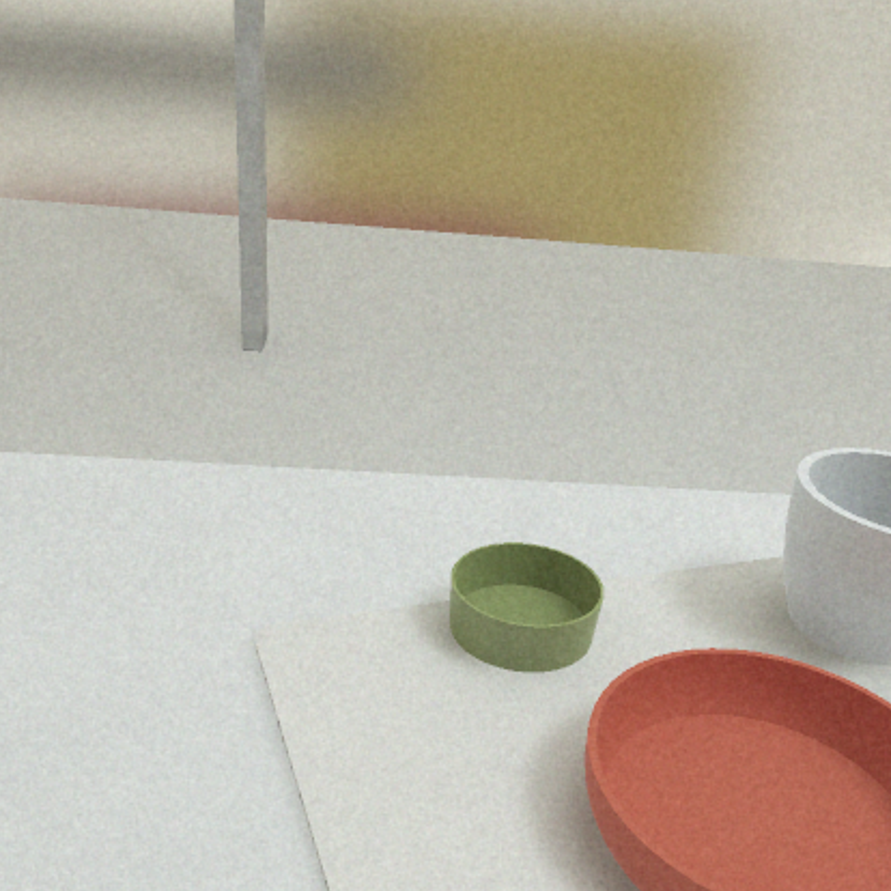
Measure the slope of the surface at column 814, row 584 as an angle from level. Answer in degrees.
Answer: 78
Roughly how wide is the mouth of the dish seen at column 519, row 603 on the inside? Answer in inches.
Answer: 2.2
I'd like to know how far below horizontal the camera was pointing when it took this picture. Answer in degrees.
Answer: 25
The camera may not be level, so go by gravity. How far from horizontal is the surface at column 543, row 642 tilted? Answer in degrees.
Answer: 87
